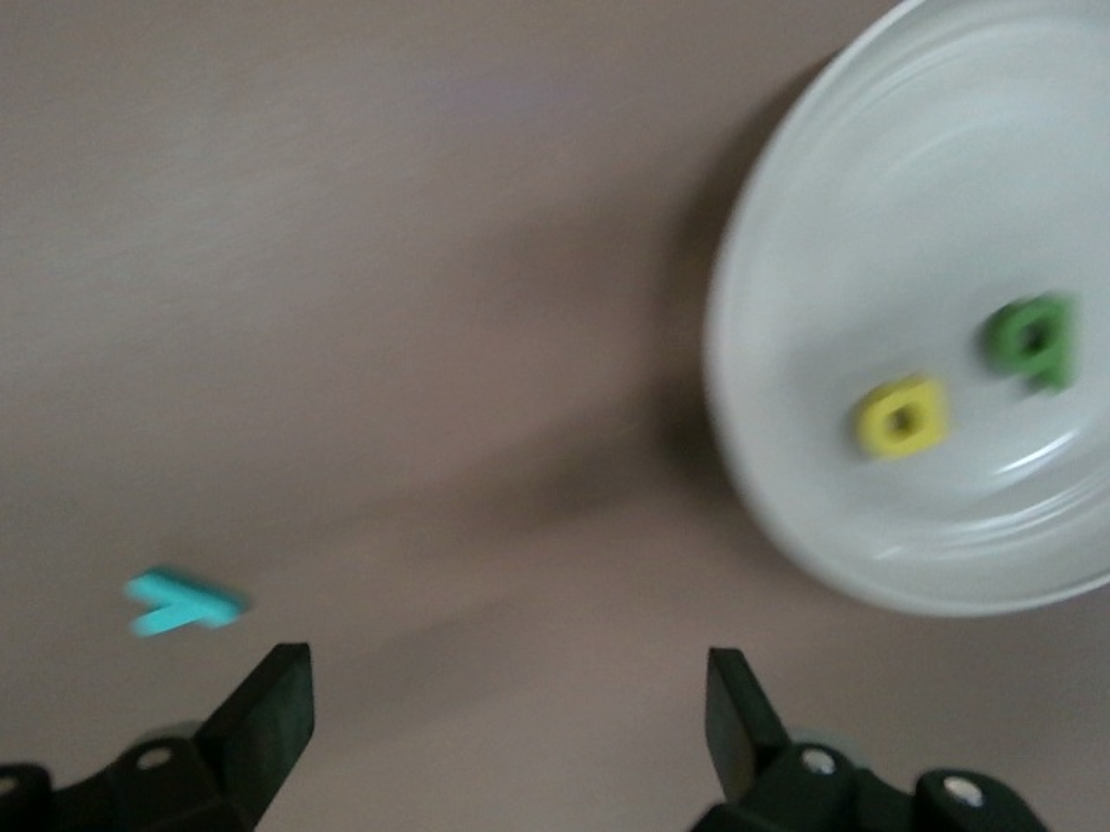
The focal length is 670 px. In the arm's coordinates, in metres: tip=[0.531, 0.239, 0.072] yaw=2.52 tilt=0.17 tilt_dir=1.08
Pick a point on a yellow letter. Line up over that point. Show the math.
Yellow letter: at (901, 420)
Where the gripper would land: (521, 525)
Offset right in the image ≈ 0.128 m
Offset up in the image ≈ 0.039 m
Image right, in the arm's axes = (cos(yaw), sin(yaw)) = (cos(2.52), sin(2.52)) = (-0.813, 0.582)
Image up, in the arm's axes = (-sin(yaw), cos(yaw)) = (-0.582, -0.813)
Move = offset right × image right + offset up × image up = 0.128 × (-0.813, 0.582) + 0.039 × (-0.582, -0.813) = (-0.127, 0.043) m
New position = tip + move = (0.531, 0.239) + (-0.127, 0.043) = (0.404, 0.282) m
Length of the move = √((-0.127)² + 0.043²) = 0.134 m
Lined up already (within 0.02 m)? 0.134 ≥ 0.02, so no
